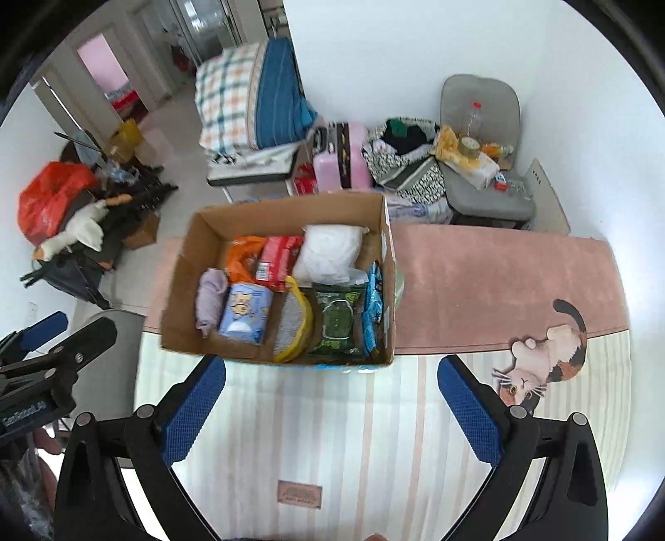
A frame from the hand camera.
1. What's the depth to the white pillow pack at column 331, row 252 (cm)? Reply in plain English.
37.3 cm.
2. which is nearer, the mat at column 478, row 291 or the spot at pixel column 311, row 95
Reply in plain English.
The mat at column 478, row 291 sits closer.
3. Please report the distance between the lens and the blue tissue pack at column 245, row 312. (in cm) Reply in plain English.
I'd say 38.9 cm.
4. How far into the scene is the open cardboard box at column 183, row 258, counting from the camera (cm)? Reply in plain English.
The depth is 36.9 cm.
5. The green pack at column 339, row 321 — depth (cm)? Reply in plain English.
34.1 cm or so.
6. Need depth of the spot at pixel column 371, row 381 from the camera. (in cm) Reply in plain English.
Roughly 35.8 cm.
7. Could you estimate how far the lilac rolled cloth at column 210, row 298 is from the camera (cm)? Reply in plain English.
It's 39.0 cm away.
